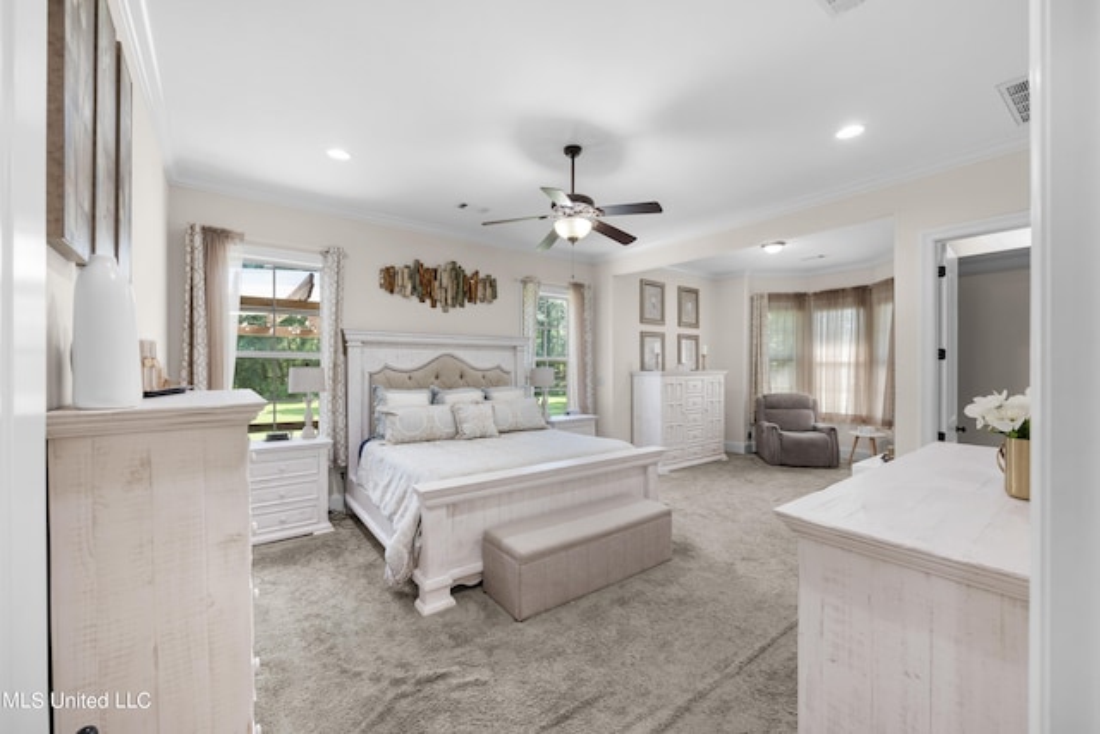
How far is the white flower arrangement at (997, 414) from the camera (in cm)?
129.8
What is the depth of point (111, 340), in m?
1.029
